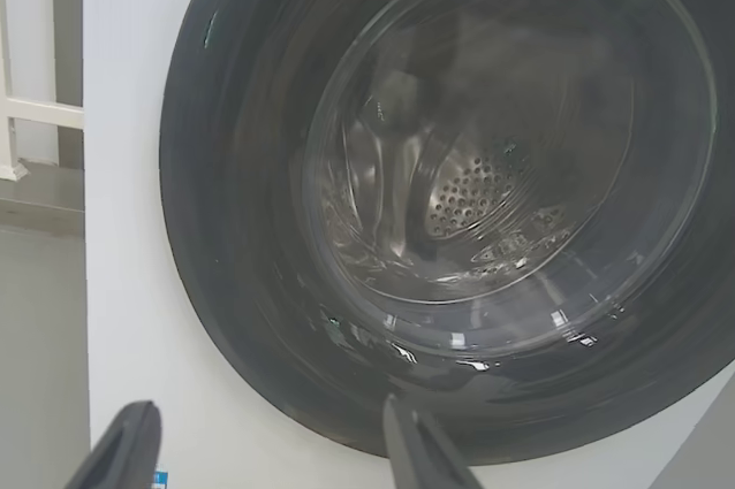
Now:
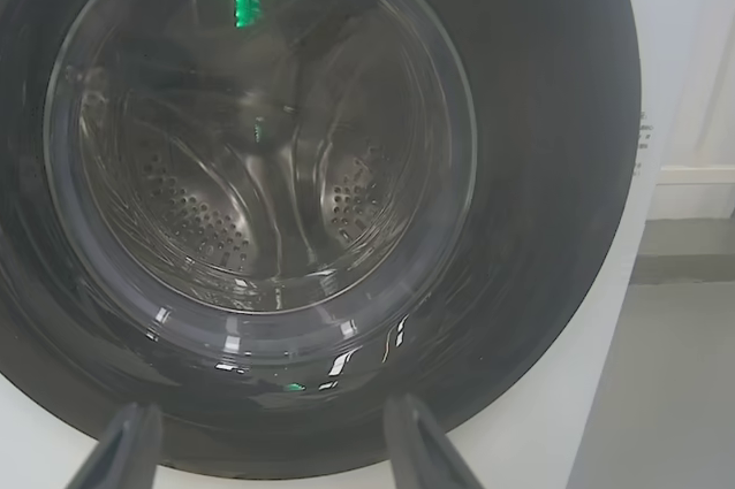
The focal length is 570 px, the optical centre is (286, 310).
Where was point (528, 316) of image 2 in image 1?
[690, 354]
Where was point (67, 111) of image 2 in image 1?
[344, 70]
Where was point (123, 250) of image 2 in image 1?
[330, 216]
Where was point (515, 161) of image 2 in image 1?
[731, 216]
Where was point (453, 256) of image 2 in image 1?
[634, 286]
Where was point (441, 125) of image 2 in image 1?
[668, 167]
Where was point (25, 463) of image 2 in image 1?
[164, 405]
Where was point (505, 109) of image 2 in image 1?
out of view
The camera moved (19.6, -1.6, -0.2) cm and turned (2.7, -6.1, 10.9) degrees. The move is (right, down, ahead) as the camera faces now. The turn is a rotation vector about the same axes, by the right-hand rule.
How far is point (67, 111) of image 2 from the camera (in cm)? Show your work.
Same point in image 1: (344, 70)
Lens distortion: small
With the camera's turn undone = (344, 70) rotated by (-2.7, 6.1, -10.9) degrees = (360, 86)
Disparity in x = 360 - 67 = 293 px
Pixels from centre = 360 - 286 = 74 px
Depth = (focal length · move right - pixels from centre · move ahead) / disparity = (570 · 19.6 - 74 · (-0.2)) / 293 = (11172 - (-14.8)) / 293 = 11186.8 / 293 = 38.2 cm
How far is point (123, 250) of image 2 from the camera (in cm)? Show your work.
Same point in image 1: (330, 216)
Lens distortion: small
With the camera's turn undone = (330, 216) rotated by (-2.7, 6.1, -10.9) degrees = (375, 230)
Disparity in x = 375 - 123 = 252 px
Pixels from centre = 375 - 286 = 89 px
Depth = (focal length · move right - pixels from centre · move ahead) / disparity = (570 · 19.6 - 89 · (-0.2)) / 252 = (11172 - (-17.8)) / 252 = 11189.8 / 252 = 44.4 cm
